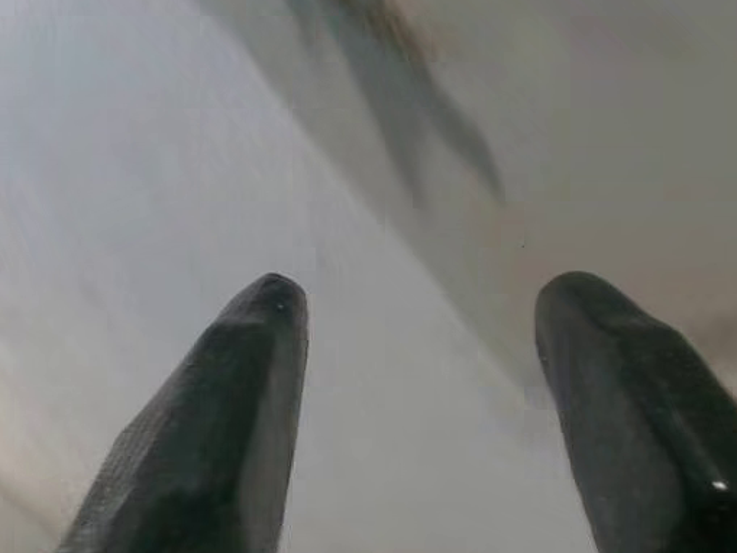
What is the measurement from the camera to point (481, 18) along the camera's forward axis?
118 millimetres

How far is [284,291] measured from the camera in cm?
9.3

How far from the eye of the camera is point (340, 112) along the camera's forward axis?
15.9 centimetres

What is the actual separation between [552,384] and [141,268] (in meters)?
0.26

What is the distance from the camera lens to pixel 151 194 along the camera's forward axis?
25.6cm

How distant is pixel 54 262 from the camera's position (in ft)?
1.31

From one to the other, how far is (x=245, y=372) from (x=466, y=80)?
0.09m

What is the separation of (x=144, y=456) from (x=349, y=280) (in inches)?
5.65

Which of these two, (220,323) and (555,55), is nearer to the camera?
(220,323)

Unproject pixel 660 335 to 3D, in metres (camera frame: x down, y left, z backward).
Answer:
(0.007, -0.037, -0.074)

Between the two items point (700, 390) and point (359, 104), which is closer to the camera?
point (700, 390)

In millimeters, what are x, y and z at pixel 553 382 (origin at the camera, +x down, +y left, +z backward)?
(18, -31, -97)

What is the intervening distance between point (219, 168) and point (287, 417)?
15.0 centimetres

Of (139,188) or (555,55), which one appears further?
(139,188)

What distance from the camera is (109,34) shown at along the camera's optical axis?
206 mm

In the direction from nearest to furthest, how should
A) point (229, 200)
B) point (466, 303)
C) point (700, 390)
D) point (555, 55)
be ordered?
point (700, 390) < point (555, 55) < point (466, 303) < point (229, 200)

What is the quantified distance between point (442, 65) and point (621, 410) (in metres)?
0.09

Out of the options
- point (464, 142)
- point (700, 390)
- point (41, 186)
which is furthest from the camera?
point (41, 186)

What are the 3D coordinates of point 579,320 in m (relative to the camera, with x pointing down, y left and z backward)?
(0.006, -0.031, -0.085)

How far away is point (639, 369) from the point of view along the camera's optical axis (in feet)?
0.23

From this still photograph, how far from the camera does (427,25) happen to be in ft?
0.41

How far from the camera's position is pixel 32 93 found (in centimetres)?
26.9

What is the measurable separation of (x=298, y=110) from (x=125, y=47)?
0.08m
